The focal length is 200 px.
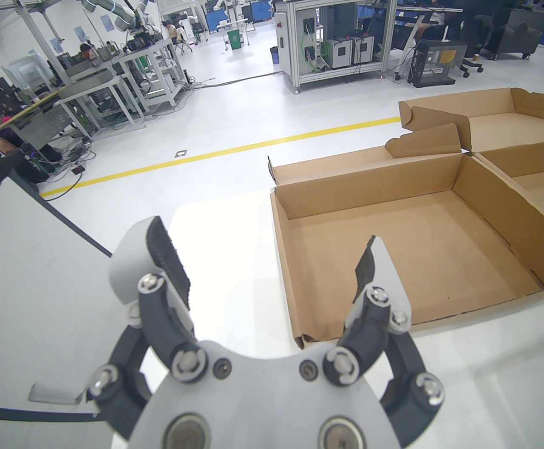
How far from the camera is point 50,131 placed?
2344mm

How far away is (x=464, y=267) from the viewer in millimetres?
253

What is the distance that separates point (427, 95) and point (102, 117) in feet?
13.97

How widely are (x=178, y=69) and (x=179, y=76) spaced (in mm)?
93

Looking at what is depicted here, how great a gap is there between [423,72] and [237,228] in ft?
9.98

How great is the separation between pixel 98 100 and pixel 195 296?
12.978 feet

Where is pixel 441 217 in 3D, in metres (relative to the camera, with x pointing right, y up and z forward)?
(0.280, 0.016, 0.309)

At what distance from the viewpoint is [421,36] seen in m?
2.00

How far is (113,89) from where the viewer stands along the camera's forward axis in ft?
7.87

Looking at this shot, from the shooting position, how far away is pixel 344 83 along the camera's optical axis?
2514 millimetres

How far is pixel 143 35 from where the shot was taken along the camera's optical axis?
7.984 feet

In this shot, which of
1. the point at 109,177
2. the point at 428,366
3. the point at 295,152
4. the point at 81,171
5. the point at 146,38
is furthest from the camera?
the point at 146,38

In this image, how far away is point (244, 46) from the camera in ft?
16.69

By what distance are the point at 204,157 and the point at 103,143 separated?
5.943 ft

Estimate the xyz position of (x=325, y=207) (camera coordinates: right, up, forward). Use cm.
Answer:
(10.6, 3.5, 35.1)

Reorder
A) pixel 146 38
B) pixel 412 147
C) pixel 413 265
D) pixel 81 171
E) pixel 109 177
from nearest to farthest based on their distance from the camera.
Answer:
pixel 413 265
pixel 412 147
pixel 109 177
pixel 81 171
pixel 146 38

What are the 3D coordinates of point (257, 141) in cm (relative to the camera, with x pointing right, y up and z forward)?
(-6.3, 82.5, 194.2)

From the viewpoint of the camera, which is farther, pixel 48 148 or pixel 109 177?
pixel 48 148

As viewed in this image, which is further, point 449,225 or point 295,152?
point 295,152

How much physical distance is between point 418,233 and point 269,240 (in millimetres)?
230

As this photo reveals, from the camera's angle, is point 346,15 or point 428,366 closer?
point 428,366

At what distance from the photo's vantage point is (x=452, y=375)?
0.621 ft

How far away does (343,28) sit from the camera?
2451mm
